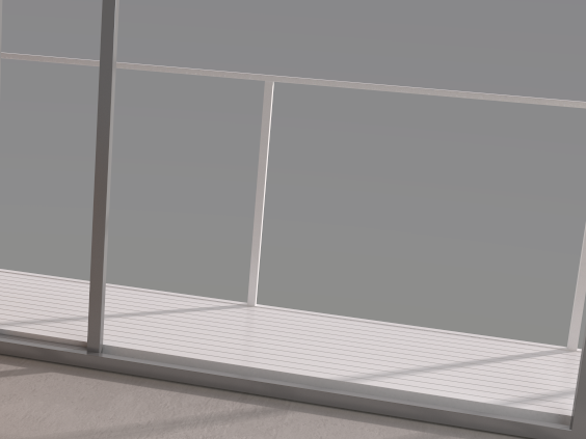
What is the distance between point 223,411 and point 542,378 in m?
1.23

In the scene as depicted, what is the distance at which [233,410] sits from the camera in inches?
124

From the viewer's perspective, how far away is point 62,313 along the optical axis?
3.72m

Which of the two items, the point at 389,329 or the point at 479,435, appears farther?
the point at 389,329

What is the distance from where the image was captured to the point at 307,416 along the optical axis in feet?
10.4

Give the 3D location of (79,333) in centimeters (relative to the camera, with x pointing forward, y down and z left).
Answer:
(351, 44, 82)

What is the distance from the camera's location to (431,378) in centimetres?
343

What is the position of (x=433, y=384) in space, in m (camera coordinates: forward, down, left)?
(3.37, 0.59, -0.50)

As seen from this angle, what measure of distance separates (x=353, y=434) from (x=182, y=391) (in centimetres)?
63

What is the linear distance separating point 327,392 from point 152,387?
62 cm

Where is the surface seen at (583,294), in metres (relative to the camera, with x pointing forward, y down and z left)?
(3.82, 0.30, -1.16)

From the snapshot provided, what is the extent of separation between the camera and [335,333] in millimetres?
3800

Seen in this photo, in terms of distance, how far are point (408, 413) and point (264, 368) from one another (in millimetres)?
531

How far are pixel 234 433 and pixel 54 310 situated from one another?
114 cm

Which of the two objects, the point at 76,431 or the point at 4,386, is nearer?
the point at 76,431

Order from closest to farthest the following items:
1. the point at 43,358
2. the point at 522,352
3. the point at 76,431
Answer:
the point at 76,431
the point at 43,358
the point at 522,352

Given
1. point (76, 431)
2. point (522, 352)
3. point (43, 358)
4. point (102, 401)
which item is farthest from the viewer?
point (522, 352)

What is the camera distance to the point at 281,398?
10.7ft

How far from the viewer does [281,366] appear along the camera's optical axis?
11.1 feet

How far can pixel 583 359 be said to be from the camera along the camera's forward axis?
3.09 metres

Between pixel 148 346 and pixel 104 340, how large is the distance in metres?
0.17

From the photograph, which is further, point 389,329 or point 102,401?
point 389,329

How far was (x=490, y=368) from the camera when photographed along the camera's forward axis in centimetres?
358
